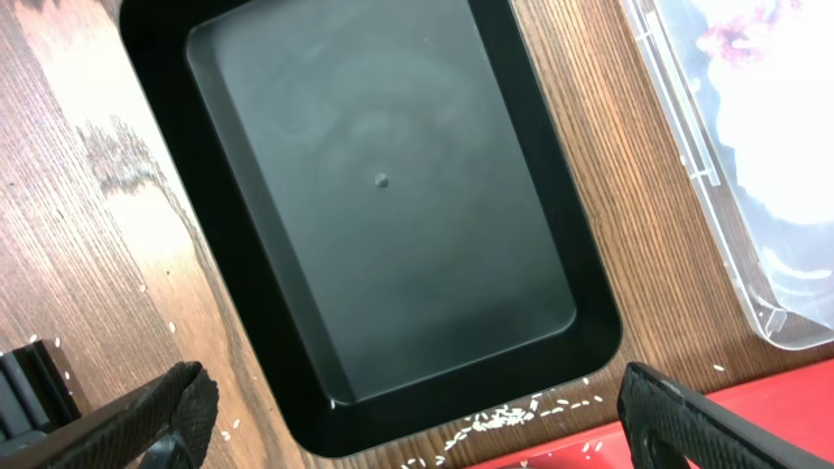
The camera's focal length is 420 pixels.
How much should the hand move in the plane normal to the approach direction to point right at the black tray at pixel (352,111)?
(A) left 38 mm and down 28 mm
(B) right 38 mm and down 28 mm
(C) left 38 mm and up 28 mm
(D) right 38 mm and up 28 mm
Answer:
C
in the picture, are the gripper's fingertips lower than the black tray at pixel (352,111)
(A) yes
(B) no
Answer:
A
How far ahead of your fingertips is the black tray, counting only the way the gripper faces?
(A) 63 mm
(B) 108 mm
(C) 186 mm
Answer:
C
